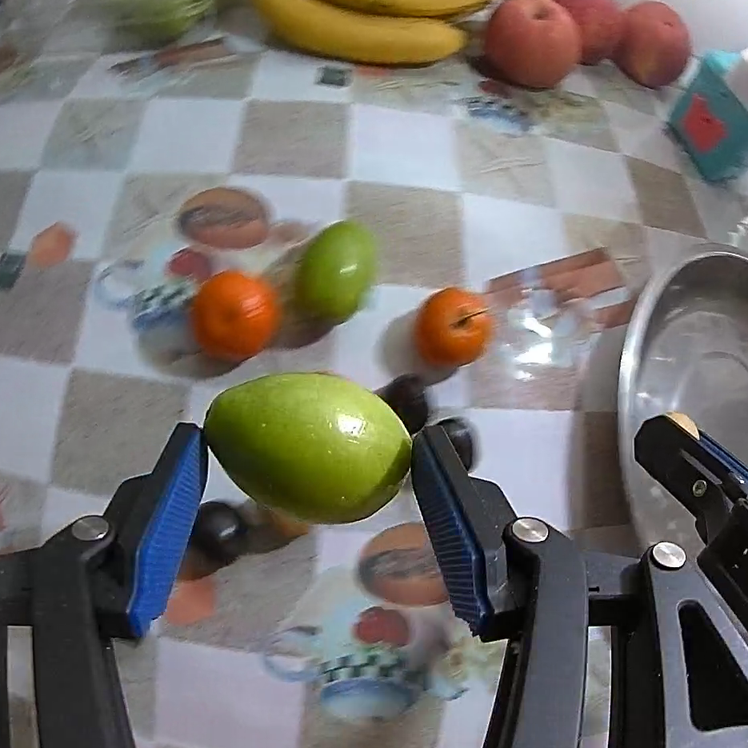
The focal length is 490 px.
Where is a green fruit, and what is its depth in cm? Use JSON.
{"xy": [315, 447], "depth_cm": 10.3}
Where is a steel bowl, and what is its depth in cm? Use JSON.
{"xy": [724, 346], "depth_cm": 23.4}
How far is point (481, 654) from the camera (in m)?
0.175
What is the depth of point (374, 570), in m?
0.196
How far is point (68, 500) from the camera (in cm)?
20.6
